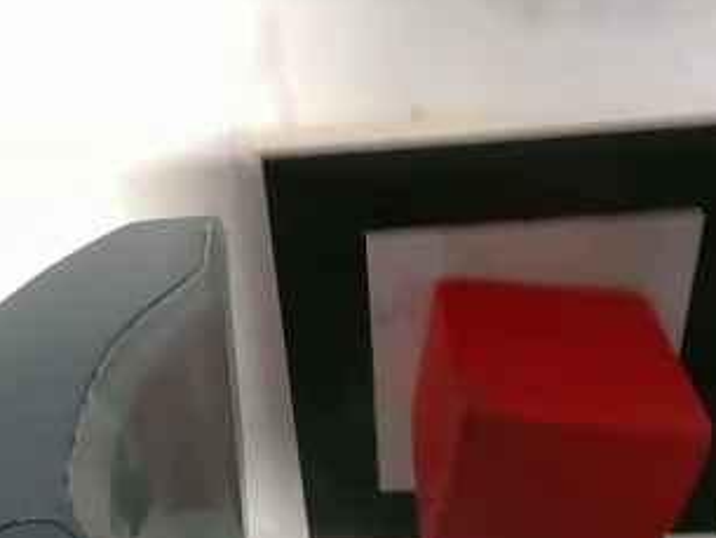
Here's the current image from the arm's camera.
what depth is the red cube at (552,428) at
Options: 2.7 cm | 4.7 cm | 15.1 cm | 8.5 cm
15.1 cm

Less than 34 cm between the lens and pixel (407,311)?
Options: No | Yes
Yes

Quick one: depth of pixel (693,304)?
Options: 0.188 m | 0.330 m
0.188 m

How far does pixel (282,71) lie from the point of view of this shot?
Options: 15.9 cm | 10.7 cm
15.9 cm

